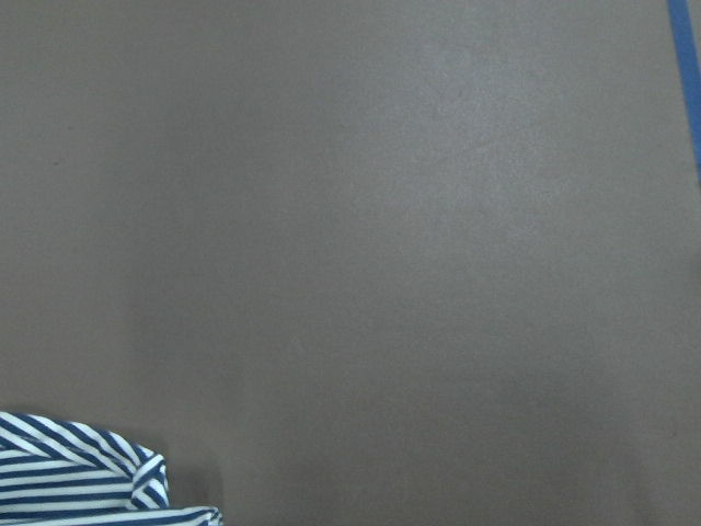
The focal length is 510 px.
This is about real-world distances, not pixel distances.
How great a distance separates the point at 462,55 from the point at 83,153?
0.207 meters

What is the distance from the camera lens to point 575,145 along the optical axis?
0.250 meters

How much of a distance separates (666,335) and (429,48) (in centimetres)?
18.2

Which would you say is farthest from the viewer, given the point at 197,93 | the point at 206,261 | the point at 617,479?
the point at 197,93

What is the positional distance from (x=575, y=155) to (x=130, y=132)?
9.01 inches

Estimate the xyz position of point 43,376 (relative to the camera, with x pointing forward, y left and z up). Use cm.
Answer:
(23.9, 14.6, -5.5)

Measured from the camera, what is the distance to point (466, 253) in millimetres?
240

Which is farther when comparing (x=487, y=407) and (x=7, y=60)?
(x=7, y=60)

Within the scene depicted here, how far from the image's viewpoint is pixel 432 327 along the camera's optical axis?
232mm

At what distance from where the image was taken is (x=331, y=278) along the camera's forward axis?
24.2 centimetres

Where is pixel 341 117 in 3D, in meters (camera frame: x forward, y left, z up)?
(0.263, 0.006, 0.075)

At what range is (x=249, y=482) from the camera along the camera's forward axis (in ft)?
0.723

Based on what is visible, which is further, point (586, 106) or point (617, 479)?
point (586, 106)

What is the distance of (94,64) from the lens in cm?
28.2

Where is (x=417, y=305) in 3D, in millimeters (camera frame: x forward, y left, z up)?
(235, -31, -20)

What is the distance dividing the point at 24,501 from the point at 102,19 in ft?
0.834

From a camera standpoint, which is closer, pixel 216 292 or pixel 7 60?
pixel 216 292

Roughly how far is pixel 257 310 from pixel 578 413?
15.0 centimetres

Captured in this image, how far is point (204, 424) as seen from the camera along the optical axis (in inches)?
8.98

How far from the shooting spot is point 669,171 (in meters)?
0.243

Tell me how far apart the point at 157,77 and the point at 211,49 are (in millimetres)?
33

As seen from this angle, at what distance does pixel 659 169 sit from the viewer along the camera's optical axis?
0.244m

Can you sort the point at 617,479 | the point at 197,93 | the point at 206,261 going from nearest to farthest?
the point at 617,479, the point at 206,261, the point at 197,93
